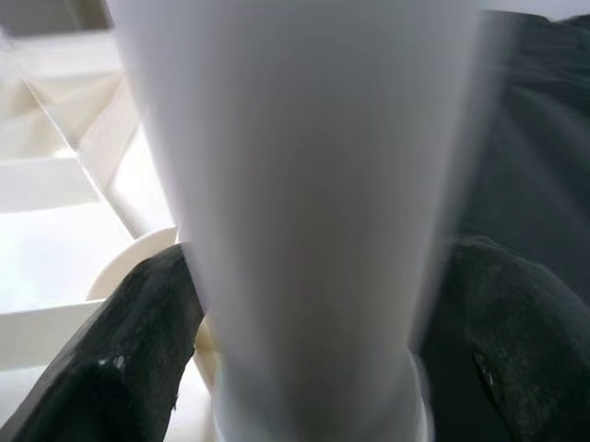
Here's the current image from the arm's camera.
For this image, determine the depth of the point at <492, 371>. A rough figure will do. It's 3 inches away.
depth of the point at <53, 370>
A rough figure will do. Maybe 2 inches.
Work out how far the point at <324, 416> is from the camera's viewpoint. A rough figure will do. Estimated at 3 inches.
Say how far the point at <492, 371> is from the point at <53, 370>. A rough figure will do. Just about 3 inches.
